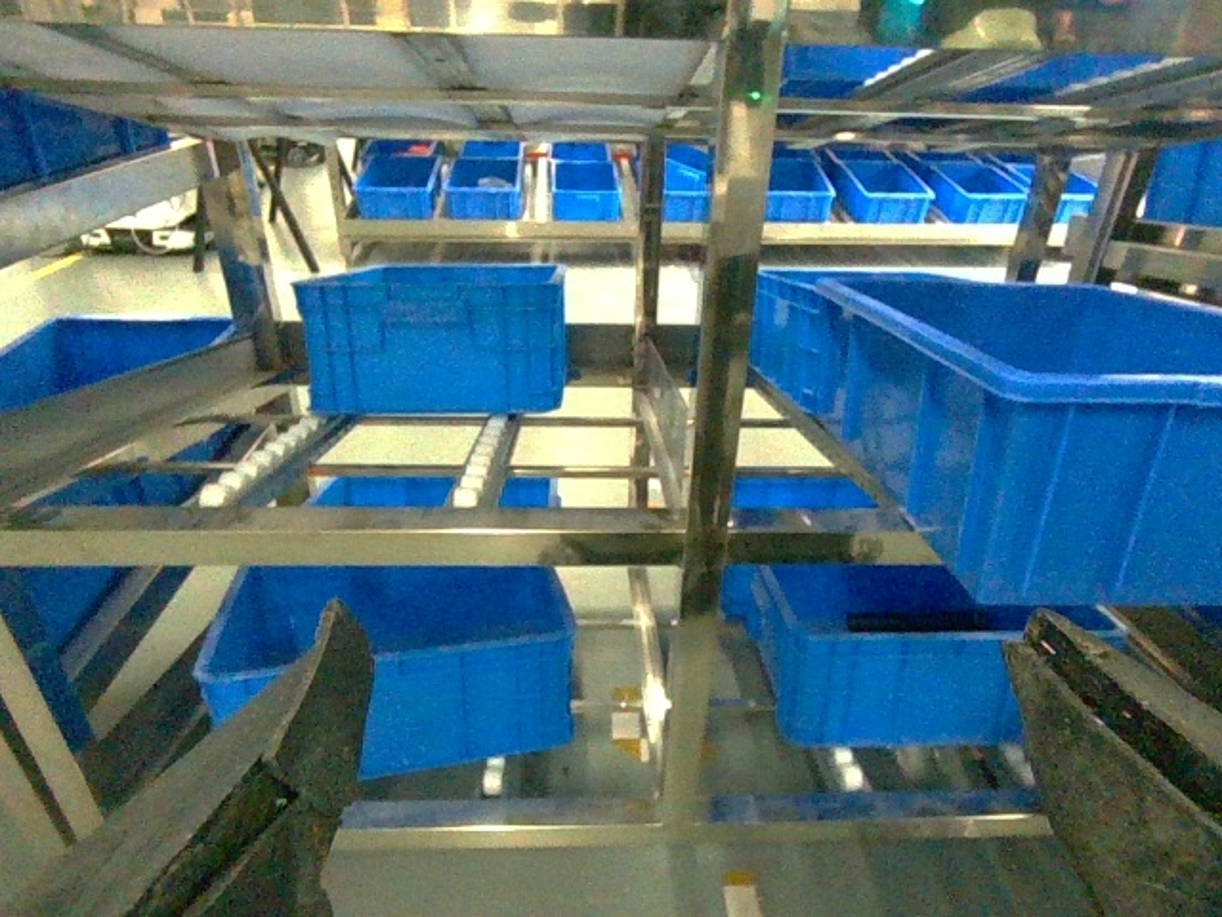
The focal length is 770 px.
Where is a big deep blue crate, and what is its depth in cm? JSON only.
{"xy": [405, 339], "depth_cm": 92.5}
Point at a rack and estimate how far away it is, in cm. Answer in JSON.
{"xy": [482, 71], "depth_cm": 62.7}
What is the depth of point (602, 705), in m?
1.38
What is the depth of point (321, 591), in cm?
112.1
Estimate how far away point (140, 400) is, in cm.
97.4
